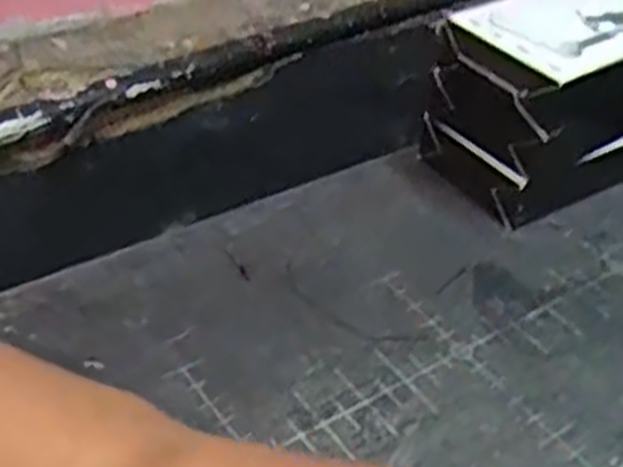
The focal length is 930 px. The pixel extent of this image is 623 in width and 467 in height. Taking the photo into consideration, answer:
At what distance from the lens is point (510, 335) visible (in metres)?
0.389

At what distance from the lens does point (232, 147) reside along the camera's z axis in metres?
0.803

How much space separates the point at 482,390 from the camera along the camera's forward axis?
0.363 meters

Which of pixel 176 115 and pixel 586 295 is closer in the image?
pixel 586 295

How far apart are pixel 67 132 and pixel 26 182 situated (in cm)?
5.3

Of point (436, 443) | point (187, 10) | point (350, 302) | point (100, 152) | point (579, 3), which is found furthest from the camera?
point (187, 10)

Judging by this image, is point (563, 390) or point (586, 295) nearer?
point (563, 390)

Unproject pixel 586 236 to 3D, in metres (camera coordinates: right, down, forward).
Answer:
(0.130, 0.002, 0.441)

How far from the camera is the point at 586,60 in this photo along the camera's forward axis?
1.331 ft

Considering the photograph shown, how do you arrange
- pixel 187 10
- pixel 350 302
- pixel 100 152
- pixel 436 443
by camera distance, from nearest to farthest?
pixel 436 443, pixel 350 302, pixel 100 152, pixel 187 10

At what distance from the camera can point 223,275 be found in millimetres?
399

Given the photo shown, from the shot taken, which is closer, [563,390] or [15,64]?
[563,390]

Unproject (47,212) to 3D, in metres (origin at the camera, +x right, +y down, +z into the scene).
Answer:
(-0.211, -0.017, 0.745)

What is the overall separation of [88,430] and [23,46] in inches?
23.25

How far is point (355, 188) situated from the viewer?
45.2 cm

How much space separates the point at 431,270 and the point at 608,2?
16.4cm

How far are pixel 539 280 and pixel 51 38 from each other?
53.0 cm

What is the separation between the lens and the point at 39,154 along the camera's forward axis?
710 mm

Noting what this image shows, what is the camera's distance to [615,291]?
41.5 cm

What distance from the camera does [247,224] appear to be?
0.422 metres

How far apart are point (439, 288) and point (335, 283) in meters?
0.046

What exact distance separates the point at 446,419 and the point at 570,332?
0.258ft

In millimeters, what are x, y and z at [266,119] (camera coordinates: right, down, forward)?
(-40, -99, 810)
